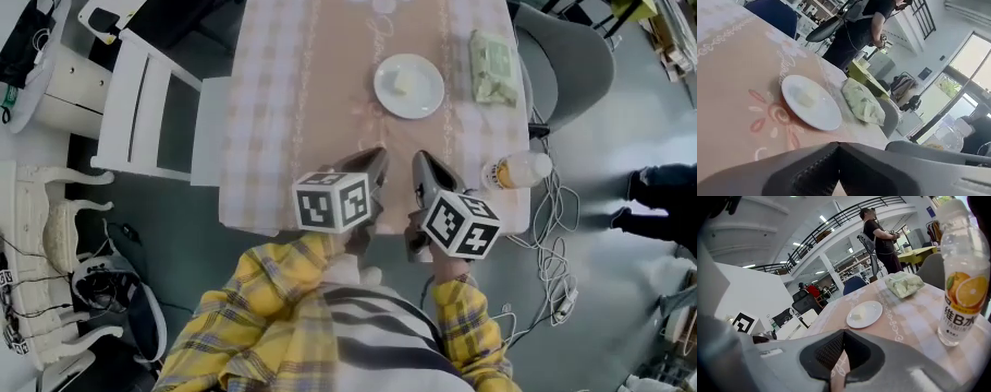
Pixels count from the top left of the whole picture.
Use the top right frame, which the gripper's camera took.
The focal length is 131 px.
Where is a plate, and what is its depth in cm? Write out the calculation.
Pixel: (810, 103)
Edge pixels: (782, 80), (840, 126)
Apparent span = sqrt((840 - 782)^2 + (126 - 80)^2) = 74 px
Physical span: about 15.1 cm
Distance from the camera = focal length * physical span / apparent span = 131 * 15.1 / 74 = 26.7 cm
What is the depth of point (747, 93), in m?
0.171
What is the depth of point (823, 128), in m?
0.229
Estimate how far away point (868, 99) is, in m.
0.372
